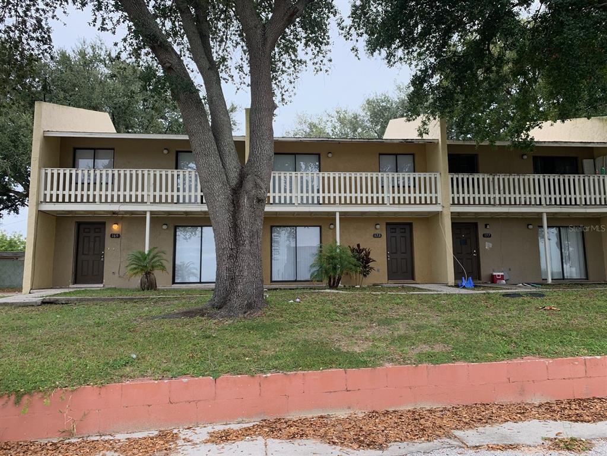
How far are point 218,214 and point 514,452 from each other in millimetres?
5135

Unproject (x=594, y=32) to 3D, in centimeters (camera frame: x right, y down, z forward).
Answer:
(578, -389, 805)

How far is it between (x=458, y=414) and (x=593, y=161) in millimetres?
14041

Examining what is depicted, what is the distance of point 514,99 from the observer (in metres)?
11.9

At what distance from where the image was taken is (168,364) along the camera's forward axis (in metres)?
4.63

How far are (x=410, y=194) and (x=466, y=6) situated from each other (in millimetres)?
5353

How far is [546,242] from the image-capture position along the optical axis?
13.0m

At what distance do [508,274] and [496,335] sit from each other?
9096 mm

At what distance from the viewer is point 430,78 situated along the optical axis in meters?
11.0

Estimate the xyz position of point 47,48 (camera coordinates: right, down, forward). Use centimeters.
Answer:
(-601, -419, 949)

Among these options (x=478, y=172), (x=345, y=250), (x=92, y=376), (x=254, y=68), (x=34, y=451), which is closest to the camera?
(x=34, y=451)

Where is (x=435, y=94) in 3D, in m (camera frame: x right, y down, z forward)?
(3.69, -3.73, 11.34)

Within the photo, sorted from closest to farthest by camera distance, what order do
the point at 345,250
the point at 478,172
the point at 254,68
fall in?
the point at 254,68 < the point at 345,250 < the point at 478,172

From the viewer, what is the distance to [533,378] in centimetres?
474

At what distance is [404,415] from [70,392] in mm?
3375

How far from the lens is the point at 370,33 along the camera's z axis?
10500 mm

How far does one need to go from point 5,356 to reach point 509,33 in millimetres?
10390

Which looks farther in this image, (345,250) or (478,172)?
(478,172)

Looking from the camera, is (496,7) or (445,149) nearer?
(496,7)

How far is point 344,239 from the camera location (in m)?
13.8

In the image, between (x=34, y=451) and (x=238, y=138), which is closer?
(x=34, y=451)

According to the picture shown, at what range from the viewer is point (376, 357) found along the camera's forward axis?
4.98 m

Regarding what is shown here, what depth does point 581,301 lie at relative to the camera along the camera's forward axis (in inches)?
321
